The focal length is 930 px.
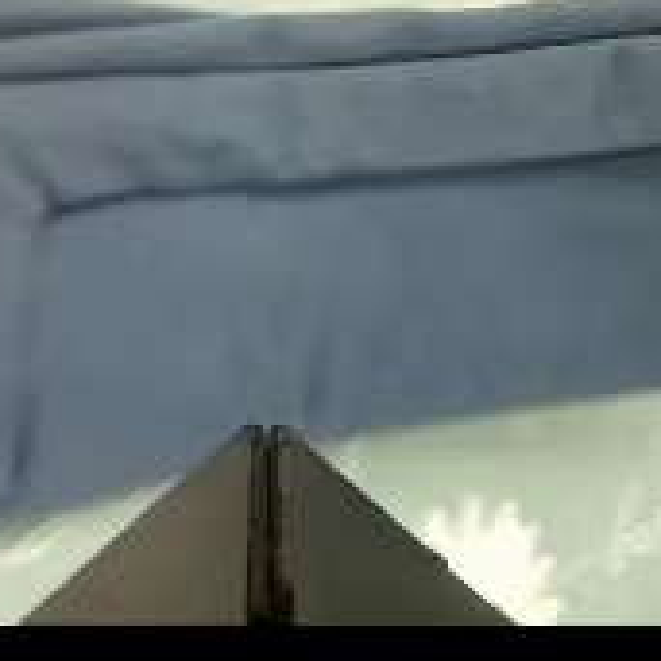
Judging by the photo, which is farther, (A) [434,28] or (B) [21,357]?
(A) [434,28]

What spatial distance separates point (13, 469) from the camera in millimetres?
278

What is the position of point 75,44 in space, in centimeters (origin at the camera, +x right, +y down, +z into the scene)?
(-8.0, -9.0, 28.6)

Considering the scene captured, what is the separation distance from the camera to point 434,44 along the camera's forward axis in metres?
0.367

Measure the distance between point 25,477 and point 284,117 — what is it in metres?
0.150

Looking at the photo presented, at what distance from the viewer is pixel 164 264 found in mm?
305

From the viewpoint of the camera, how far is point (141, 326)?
0.301 meters

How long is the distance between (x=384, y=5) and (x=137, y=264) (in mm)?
145

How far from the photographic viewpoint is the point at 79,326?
29.0 cm

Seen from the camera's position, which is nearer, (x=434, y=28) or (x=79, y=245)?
(x=79, y=245)

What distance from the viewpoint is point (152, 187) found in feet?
0.992

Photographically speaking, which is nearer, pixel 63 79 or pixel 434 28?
pixel 63 79

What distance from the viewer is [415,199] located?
34.8 cm

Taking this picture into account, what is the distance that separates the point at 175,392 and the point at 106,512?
0.147 feet

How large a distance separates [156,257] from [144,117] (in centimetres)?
4.5

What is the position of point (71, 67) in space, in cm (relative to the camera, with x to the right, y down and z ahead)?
(-8.1, -8.3, 28.6)

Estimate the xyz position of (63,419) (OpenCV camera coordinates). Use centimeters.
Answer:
(-8.3, 2.8, 28.7)

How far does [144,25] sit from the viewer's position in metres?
0.299

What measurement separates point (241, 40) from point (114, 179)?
0.230 feet

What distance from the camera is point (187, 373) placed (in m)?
0.311
